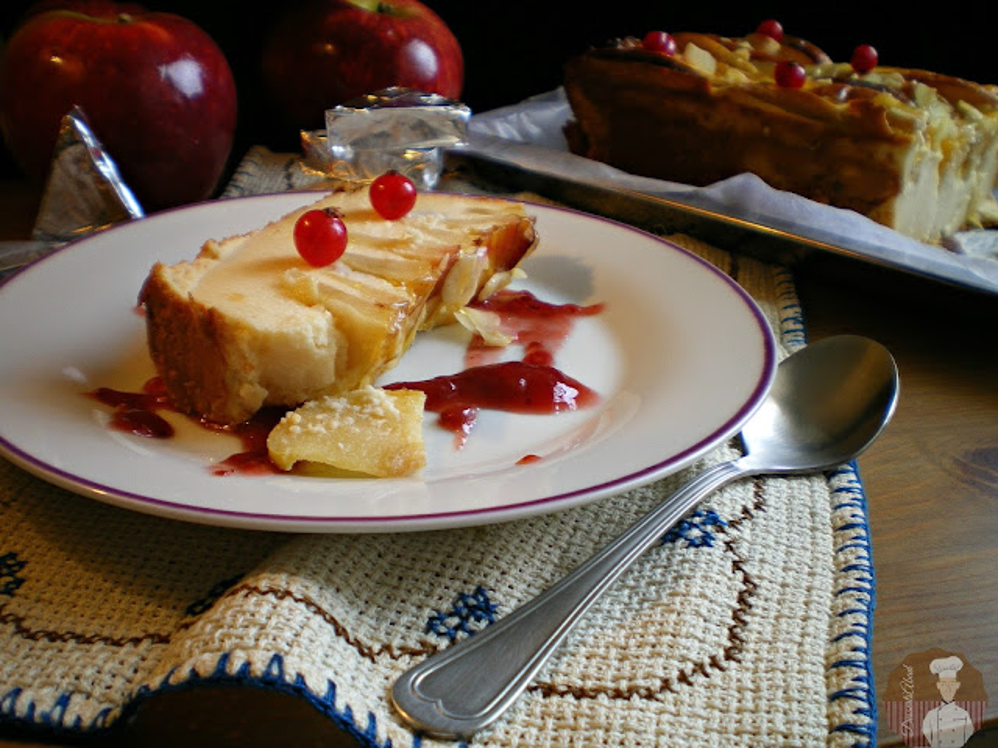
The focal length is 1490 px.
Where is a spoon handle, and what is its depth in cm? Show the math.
Location: (532, 628)
Edge pixels: (414, 728), (744, 463)
Size in pixels = sqrt((744 - 414)^2 + (728 - 463)^2) = 423 px
Actual size ≈ 10.1 cm
Depth = focal length * actual size / size in pixels = 1490 * 10.1 / 423 = 35.6 cm
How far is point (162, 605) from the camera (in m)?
0.373
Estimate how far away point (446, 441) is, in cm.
42.5
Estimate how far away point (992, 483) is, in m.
0.439
